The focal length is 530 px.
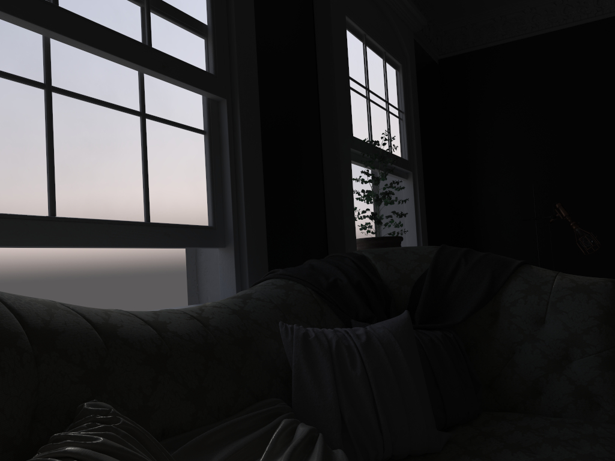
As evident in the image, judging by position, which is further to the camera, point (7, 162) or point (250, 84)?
point (250, 84)

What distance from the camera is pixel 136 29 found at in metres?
2.14

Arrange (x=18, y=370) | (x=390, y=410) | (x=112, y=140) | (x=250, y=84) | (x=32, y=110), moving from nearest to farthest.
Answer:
(x=18, y=370) → (x=390, y=410) → (x=32, y=110) → (x=112, y=140) → (x=250, y=84)

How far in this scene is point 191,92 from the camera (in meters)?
2.49

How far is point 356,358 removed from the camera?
1670 millimetres

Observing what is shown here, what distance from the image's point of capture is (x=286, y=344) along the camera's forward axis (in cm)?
169

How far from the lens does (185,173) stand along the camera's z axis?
7.89ft

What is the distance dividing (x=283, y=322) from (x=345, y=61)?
2563mm

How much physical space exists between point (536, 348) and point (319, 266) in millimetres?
937

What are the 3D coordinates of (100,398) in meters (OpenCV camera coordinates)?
(-0.43, 0.33, 1.11)

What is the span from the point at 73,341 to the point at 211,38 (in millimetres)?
1841

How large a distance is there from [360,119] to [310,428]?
124 inches

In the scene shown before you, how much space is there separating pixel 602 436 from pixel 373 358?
2.76ft

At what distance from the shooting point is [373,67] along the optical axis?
439cm

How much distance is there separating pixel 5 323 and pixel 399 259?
171 centimetres

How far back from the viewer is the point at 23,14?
5.55ft

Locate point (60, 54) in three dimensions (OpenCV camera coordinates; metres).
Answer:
(-0.88, -0.66, 1.89)

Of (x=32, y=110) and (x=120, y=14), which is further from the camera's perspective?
(x=120, y=14)

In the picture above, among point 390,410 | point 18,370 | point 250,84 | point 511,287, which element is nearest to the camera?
point 18,370

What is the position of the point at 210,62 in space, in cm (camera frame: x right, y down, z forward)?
(-46, -85, 254)

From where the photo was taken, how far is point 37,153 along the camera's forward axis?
1.79m

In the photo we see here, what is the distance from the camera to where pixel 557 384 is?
209cm

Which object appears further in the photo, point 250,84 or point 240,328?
point 250,84
